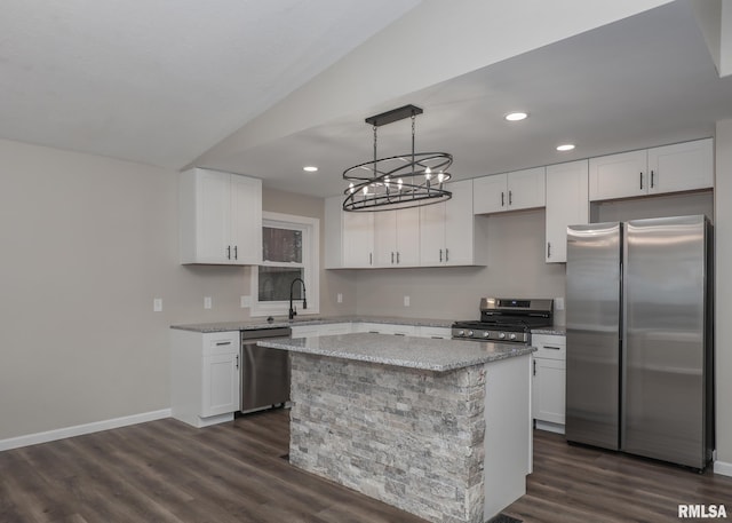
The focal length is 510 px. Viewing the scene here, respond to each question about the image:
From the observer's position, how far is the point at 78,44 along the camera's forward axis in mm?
3053

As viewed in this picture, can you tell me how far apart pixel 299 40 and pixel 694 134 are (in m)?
2.90

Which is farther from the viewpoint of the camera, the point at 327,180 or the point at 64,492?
the point at 327,180

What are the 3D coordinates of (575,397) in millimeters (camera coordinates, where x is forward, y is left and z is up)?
(3977, -1646, -1067)

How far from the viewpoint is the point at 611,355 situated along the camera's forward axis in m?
3.79

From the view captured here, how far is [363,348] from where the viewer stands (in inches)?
118

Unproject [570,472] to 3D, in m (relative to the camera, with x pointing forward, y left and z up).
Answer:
(3.42, -1.38, -1.42)

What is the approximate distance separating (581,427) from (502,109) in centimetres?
250

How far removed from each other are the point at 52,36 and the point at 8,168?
1.51 m

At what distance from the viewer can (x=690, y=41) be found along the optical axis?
7.68ft

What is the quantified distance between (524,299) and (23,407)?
4.44 metres

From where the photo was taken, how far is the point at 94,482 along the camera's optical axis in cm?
325

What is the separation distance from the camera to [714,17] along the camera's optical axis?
8.83ft

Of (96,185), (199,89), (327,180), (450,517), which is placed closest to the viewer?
(450,517)

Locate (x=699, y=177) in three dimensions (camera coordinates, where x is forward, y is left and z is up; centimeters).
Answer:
(377, -248, 62)

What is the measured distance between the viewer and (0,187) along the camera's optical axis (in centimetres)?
392

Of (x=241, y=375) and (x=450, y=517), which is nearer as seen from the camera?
(x=450, y=517)

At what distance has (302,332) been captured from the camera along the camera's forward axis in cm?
521

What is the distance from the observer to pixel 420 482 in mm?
2793

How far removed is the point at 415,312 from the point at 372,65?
3446 mm

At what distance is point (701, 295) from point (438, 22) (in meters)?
2.51

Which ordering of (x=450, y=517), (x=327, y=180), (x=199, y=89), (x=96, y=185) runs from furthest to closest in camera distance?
1. (x=327, y=180)
2. (x=96, y=185)
3. (x=199, y=89)
4. (x=450, y=517)

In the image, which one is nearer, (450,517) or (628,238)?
(450,517)
